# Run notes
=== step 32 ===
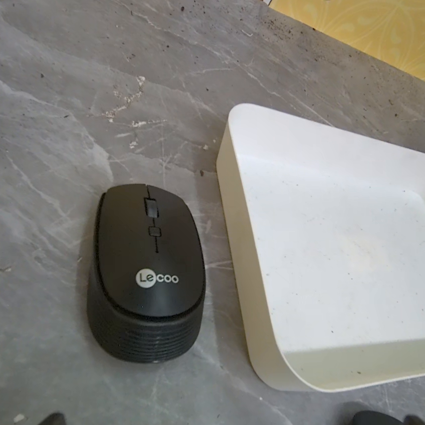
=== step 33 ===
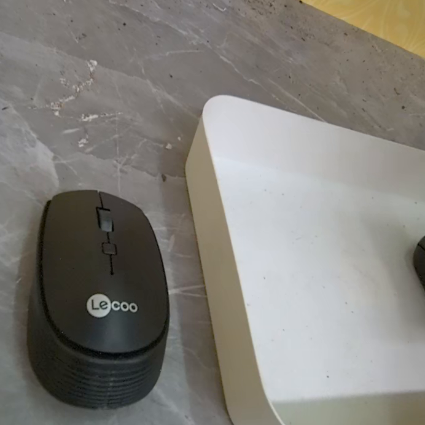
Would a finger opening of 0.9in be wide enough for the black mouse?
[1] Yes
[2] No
[2]
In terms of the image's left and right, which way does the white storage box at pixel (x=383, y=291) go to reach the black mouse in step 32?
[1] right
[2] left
[2]
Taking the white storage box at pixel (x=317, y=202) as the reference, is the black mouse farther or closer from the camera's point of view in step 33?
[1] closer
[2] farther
[1]
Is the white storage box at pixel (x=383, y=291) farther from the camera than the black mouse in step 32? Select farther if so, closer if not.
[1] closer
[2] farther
[2]
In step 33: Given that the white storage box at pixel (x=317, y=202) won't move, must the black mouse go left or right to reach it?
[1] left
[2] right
[2]
